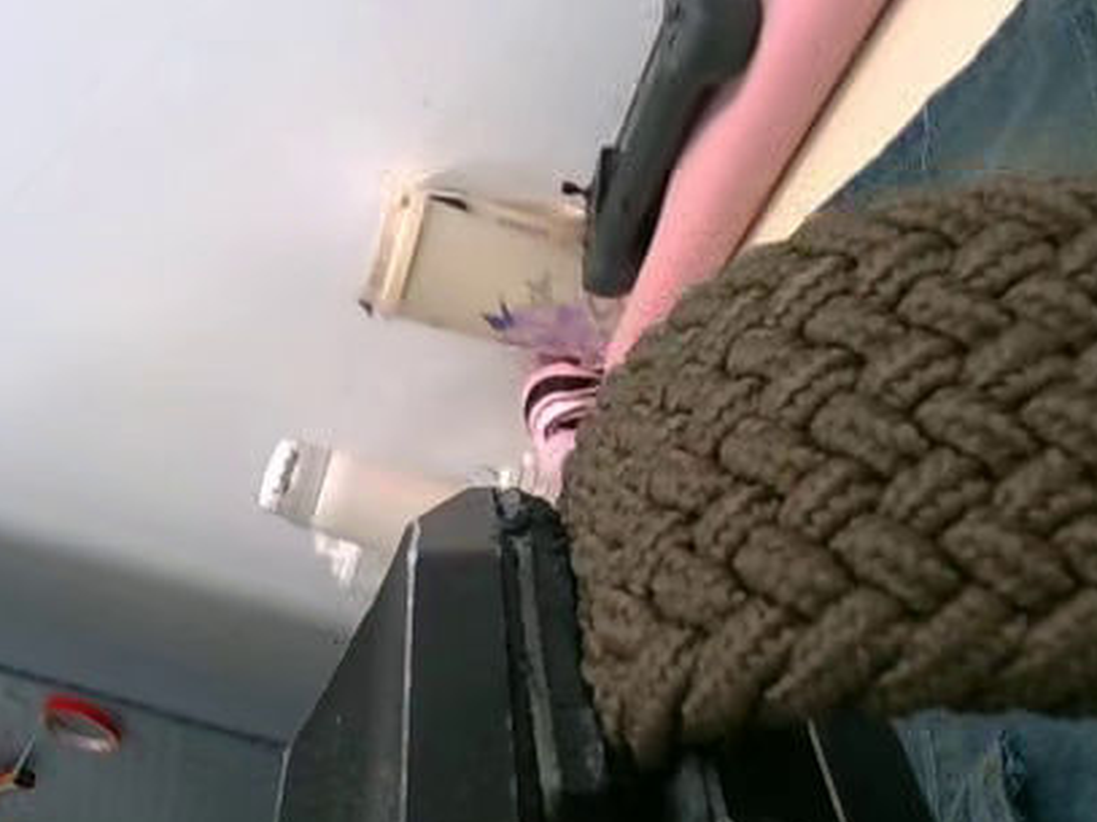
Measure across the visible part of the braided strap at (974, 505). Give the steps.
Real size: about 3.1 cm
Opposite edges: (962, 191), (982, 708)
Size in pixels = sqrt((982 - 962)^2 + (708 - 191)^2) = 517 px
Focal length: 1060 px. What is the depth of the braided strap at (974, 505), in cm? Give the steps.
Depth = focal length * real size / size in pixels = 1060 * 3.1 / 517 = 6.4 cm
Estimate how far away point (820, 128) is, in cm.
51.8
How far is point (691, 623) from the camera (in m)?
0.061
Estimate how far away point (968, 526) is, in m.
0.058
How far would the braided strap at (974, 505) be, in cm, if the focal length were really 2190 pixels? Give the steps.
Depth = focal length * real size / size in pixels = 2190 * 3.1 / 517 = 13.1 cm
